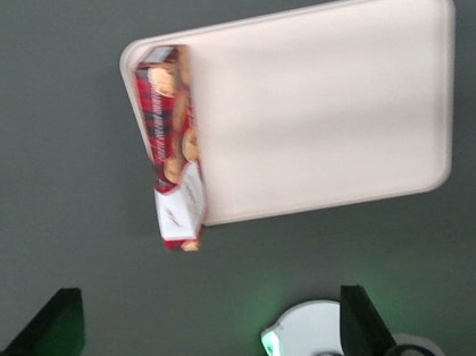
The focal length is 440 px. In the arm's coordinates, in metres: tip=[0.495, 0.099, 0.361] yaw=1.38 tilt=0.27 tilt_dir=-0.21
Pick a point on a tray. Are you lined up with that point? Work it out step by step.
Tray: at (330, 108)
Where the gripper would land: (229, 53)
Offset right in the picture ~ 0.122 m
Offset up in the picture ~ -0.071 m
Picture right, in the arm's axes = (cos(yaw), sin(yaw)) = (cos(1.38), sin(1.38)) = (0.190, 0.982)
Picture up, in the arm's axes = (-sin(yaw), cos(yaw)) = (-0.982, 0.190)
Move = offset right * picture right + offset up * picture up = 0.122 * (0.190, 0.982) + (-0.071) * (-0.982, 0.190) = (0.093, 0.106) m
Target = tip + move = (0.495, 0.099) + (0.093, 0.106) = (0.588, 0.205) m
Distance to move = sqrt(0.093**2 + 0.106**2) = 0.141 m
Lined up (within 0.02 m)? 0.141 >= 0.02, so no
